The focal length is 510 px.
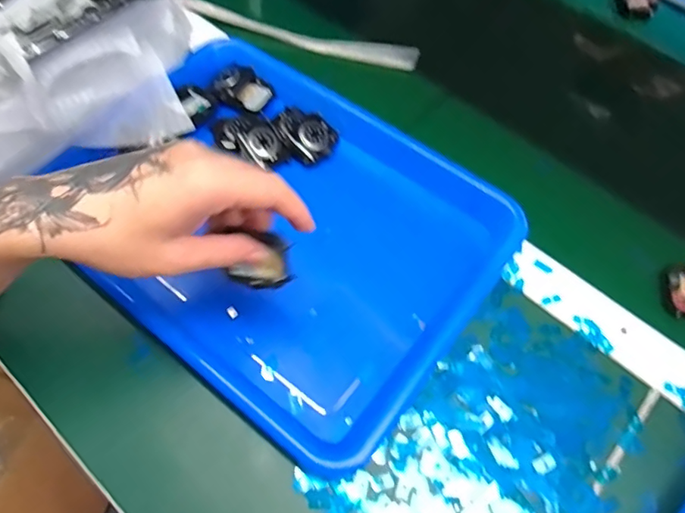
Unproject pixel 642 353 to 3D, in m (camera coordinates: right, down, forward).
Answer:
(0.214, 0.070, 0.384)

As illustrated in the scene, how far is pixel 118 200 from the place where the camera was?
0.244 metres

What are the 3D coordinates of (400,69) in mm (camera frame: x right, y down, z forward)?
(56, -184, 509)

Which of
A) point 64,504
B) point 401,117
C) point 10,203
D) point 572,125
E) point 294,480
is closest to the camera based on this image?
point 10,203

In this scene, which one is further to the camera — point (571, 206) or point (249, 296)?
point (571, 206)

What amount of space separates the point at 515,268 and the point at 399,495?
19.1 cm

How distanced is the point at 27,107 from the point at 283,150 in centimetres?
18.8

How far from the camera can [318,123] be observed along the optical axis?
1.432 ft

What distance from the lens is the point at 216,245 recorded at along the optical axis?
28.0 cm

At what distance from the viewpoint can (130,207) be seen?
0.245 meters

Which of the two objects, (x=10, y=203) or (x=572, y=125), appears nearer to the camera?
(x=10, y=203)

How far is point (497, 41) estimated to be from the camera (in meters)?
0.939

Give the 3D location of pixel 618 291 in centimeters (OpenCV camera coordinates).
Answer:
(27.7, 3.6, 53.8)

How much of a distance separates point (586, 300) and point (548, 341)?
0.047 meters

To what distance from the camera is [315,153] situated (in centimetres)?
43.3

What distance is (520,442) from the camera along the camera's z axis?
348mm

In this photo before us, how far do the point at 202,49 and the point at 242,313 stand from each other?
255 mm

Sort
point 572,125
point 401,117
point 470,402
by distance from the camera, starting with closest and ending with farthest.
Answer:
1. point 470,402
2. point 401,117
3. point 572,125

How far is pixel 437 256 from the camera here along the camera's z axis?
39.6cm

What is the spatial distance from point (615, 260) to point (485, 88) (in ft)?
1.839

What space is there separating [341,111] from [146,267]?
25.7cm

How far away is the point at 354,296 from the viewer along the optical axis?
1.271 ft
